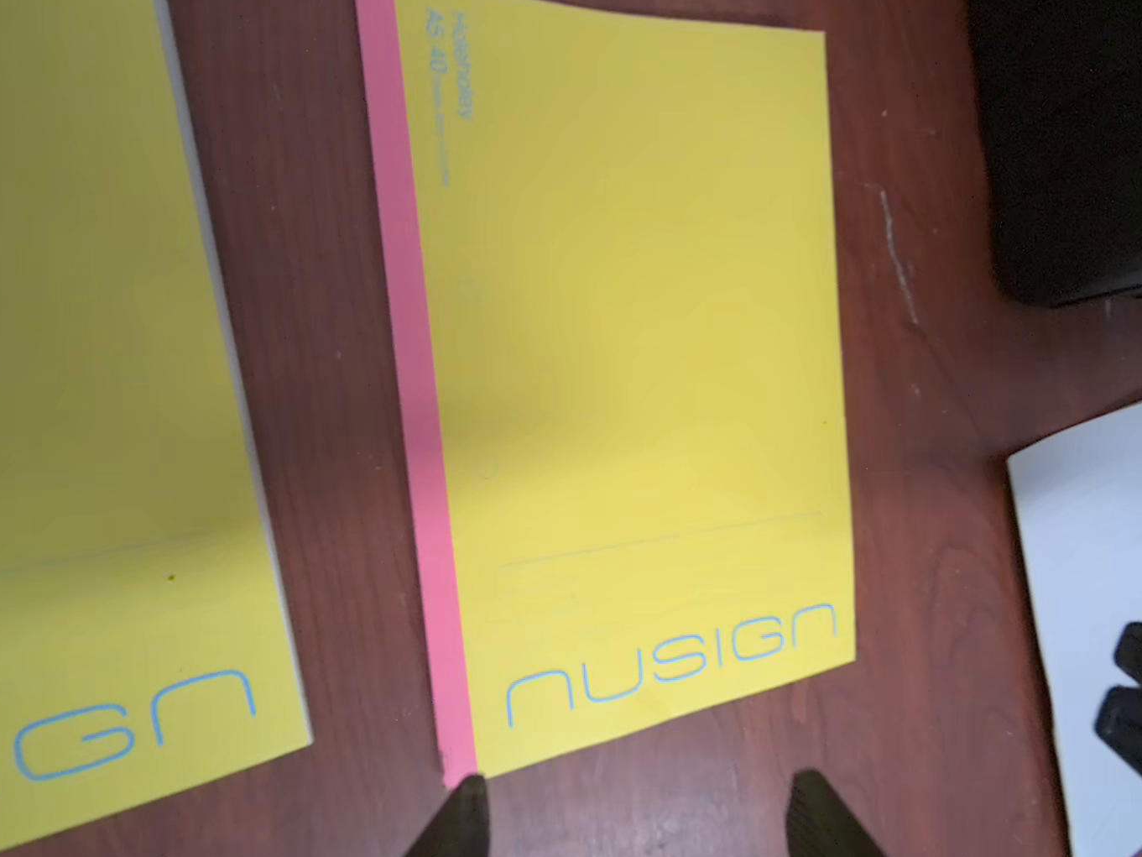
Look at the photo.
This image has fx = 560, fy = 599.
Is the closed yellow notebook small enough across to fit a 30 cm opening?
yes
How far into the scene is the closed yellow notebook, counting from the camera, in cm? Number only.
18.5
